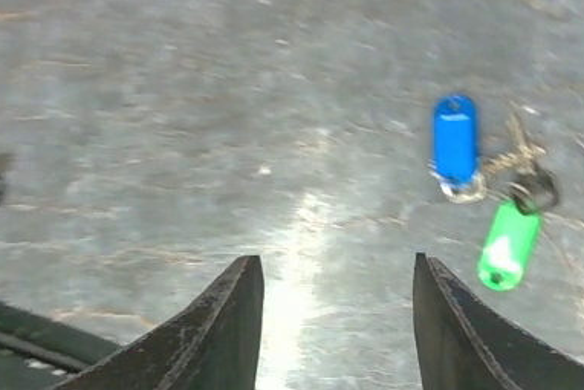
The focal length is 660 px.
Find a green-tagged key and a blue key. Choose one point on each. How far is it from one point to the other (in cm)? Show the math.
Green-tagged key: at (512, 233), depth ≈ 33.6 cm
Blue key: at (454, 110), depth ≈ 34.6 cm
Offset in the image plane ≈ 6.9 cm
Depth offset = 34.6 − 33.6 = 1.0 cm
Straight-line distance = √(offset in the image plane² + depth offset²) = √(6.9² + 1.0²) = 7.0 cm
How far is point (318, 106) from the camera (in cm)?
36.8
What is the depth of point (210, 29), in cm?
38.5
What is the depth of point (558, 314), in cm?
33.5
